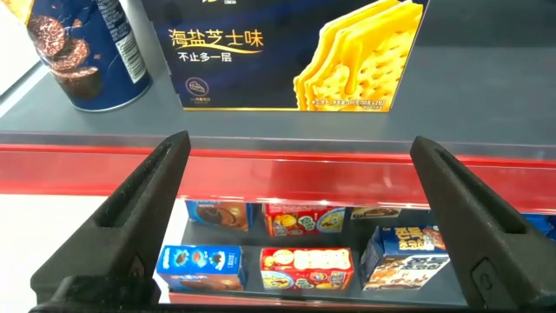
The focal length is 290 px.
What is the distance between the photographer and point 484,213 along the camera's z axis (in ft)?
0.27

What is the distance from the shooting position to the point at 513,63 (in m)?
0.25

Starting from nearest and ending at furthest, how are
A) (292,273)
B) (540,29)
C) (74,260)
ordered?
(74,260)
(540,29)
(292,273)

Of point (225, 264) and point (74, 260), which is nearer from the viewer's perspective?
point (74, 260)

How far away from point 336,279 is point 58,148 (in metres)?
0.43

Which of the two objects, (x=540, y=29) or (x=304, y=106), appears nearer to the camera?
(x=304, y=106)

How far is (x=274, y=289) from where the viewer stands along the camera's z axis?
1.651ft

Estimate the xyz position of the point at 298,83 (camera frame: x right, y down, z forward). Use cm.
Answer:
(1.4, -5.3, 19.5)

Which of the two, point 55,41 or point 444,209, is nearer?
point 444,209

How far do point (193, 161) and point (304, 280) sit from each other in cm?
35.9

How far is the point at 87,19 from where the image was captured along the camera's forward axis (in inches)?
6.95

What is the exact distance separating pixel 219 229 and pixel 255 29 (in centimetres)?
47.1

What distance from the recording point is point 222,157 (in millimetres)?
196

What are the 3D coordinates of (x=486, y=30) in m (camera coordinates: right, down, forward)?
(0.217, -0.134, 0.291)

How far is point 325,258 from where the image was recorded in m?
0.46

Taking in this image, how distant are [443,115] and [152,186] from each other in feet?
0.69

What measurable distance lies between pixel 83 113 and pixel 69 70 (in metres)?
0.04

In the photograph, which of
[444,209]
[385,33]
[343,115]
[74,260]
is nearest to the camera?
[74,260]

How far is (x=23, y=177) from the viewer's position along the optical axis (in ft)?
0.68

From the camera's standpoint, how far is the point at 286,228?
21.38 inches

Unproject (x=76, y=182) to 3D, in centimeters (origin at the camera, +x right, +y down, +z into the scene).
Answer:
(-14.7, 1.6, 20.7)

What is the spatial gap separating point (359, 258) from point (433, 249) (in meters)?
0.16

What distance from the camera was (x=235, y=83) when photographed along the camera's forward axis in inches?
7.74
